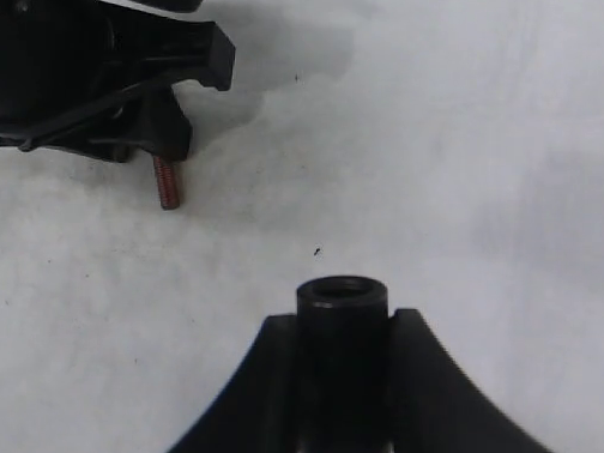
| the surface at (543,421) camera depth | 10.1 inches |
| camera depth of the black sleeve at (344,376) | 4.1 inches |
| greater camera distance (the surface at (277,450), the surface at (2,296)) | the surface at (2,296) |
| distance the surface at (388,279) to the surface at (442,433) | 8.1 inches |
